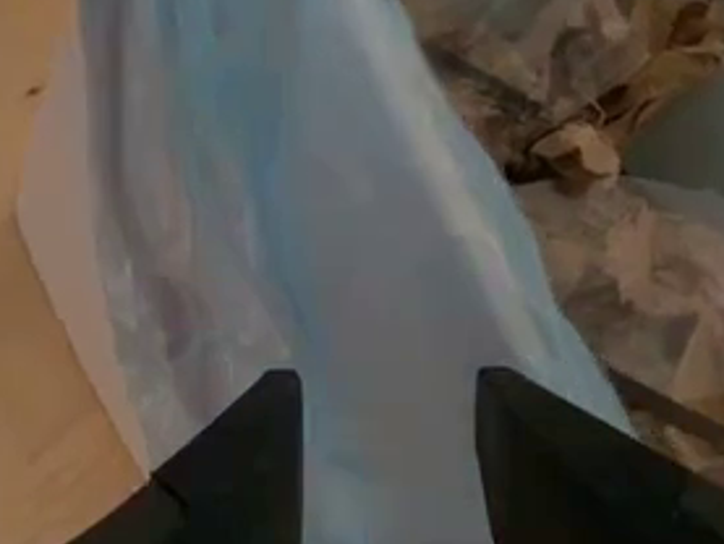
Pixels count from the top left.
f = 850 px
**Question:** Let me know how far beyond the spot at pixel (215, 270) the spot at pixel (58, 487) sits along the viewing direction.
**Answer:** around 211 mm

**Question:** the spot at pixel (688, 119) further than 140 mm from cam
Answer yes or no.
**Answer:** yes

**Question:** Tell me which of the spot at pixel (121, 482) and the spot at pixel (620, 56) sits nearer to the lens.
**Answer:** the spot at pixel (620, 56)

